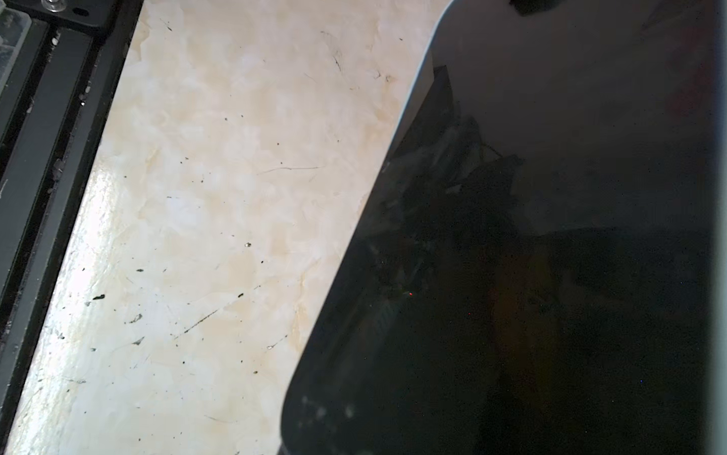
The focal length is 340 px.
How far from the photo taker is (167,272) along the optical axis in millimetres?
228

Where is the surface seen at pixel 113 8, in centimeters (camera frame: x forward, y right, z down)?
(26.0, -20.5, -16.7)

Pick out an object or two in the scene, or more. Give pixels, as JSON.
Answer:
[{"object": "phone", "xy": [539, 262]}]

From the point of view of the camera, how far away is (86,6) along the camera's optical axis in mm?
248

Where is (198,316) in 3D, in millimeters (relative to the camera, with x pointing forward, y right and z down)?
(229, -119, 59)

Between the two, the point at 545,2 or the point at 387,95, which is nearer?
the point at 545,2

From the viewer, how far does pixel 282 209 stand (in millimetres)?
280

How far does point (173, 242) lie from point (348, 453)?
22.1 centimetres

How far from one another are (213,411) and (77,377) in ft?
0.279

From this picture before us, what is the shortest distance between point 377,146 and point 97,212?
243 mm

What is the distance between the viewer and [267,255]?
0.864ft

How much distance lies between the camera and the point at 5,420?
0.171 meters

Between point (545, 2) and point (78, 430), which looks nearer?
point (545, 2)

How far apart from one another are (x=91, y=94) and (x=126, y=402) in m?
0.211

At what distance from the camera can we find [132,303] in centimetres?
21.3

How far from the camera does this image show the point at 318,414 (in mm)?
71

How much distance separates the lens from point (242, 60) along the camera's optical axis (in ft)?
1.005
